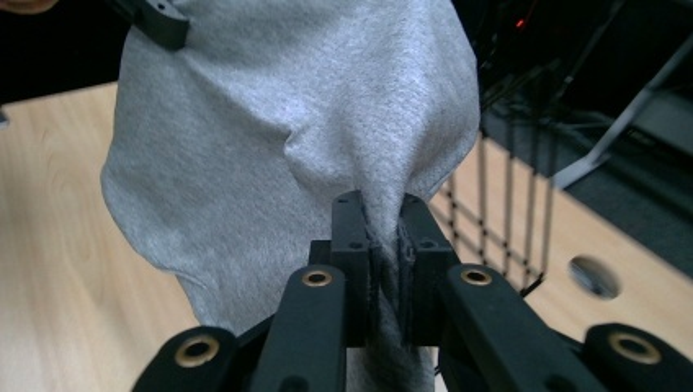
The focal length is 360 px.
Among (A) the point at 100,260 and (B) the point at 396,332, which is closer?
(B) the point at 396,332

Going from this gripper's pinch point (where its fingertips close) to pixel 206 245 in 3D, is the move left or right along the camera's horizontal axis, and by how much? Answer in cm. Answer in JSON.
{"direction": "left", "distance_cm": 8.4}

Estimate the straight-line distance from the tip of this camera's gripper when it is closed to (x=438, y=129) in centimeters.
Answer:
3.7

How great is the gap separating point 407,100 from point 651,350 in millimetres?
82

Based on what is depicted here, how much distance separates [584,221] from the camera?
0.409 meters

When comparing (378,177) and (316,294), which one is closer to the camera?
(316,294)

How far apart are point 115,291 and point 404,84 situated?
0.962 ft

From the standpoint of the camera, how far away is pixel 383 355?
8.5 cm

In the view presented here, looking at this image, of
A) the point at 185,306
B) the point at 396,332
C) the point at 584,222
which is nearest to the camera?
the point at 396,332

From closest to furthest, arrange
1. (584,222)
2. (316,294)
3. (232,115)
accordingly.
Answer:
(316,294)
(232,115)
(584,222)

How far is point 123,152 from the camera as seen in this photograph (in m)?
0.207

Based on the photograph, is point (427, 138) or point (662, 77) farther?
point (662, 77)

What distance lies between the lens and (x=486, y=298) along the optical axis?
6.4 centimetres

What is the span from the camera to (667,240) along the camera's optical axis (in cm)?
133.7

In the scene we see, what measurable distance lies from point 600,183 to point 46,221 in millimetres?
1815

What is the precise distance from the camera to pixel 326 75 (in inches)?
6.38

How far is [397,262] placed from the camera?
0.088 meters

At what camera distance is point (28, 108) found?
0.423 m

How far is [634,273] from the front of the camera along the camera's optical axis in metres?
0.366

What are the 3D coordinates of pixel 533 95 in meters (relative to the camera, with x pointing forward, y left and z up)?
(1.770, -0.941, 0.502)

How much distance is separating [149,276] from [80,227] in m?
0.089

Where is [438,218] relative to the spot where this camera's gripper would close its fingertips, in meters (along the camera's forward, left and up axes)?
(0.269, -0.091, -0.018)

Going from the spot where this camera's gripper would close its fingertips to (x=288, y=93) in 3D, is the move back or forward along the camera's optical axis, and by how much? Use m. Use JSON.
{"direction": "forward", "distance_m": 0.057}

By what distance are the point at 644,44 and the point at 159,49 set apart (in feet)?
6.610

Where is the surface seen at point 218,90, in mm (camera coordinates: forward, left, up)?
(177, 64, 53)

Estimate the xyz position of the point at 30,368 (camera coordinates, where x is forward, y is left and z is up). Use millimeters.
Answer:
(245, 218, -120)
